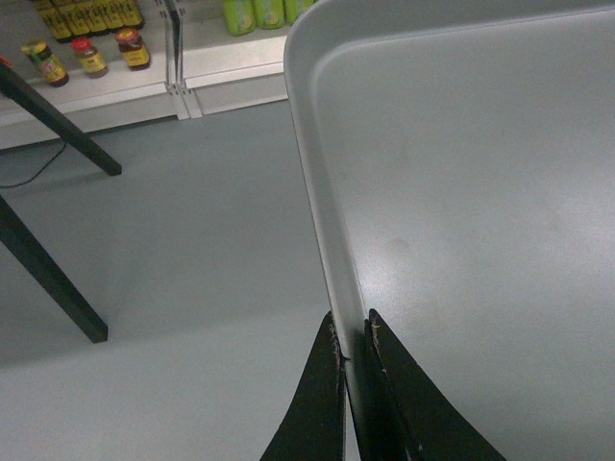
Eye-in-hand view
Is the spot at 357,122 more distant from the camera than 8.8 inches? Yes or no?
no
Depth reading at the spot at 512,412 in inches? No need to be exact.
around 4 inches
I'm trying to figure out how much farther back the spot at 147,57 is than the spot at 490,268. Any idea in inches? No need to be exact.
around 45 inches
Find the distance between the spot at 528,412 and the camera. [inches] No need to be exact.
around 4 inches
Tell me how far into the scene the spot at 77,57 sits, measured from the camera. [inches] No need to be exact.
around 48 inches
